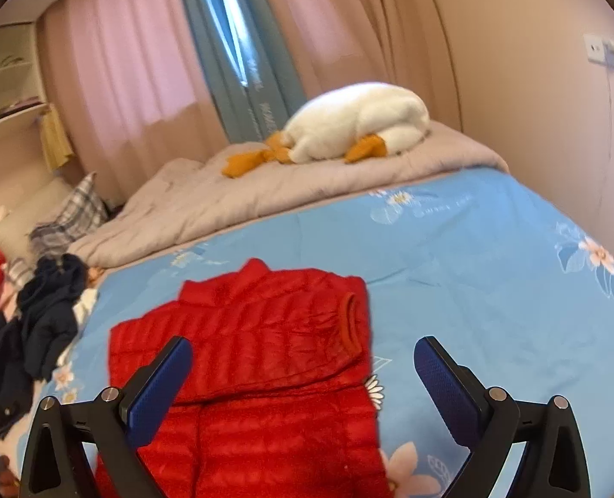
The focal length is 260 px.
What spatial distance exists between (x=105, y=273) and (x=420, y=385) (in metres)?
1.035

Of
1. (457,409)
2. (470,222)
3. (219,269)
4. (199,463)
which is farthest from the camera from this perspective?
(219,269)

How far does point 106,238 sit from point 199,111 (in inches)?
32.11

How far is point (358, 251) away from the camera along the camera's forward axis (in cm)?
48.6

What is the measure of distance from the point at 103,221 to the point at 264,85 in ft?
3.618

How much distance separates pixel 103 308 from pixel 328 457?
720 millimetres

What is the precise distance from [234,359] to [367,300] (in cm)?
18.6

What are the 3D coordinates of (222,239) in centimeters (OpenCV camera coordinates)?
(-22.7, -2.7, 68.5)

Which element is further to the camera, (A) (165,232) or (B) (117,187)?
(B) (117,187)

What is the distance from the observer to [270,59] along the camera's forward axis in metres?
1.058

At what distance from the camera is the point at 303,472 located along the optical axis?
186 millimetres

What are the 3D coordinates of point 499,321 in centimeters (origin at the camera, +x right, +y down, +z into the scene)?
(25.4, 9.1, 27.1)

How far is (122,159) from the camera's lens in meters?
1.271

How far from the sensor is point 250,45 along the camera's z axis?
1.006m

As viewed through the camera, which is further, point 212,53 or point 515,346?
point 212,53

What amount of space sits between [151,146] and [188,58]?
0.553 meters

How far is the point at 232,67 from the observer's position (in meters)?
1.067

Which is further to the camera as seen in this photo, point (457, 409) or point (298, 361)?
point (298, 361)

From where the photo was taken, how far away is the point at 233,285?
0.453 m

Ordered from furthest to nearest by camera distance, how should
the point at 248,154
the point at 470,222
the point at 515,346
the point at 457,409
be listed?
the point at 248,154, the point at 470,222, the point at 515,346, the point at 457,409

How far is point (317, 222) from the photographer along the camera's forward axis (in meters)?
0.618

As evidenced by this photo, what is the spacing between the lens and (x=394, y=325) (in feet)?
1.078

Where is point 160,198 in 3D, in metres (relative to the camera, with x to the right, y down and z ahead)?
(-0.678, -0.242, 1.085)
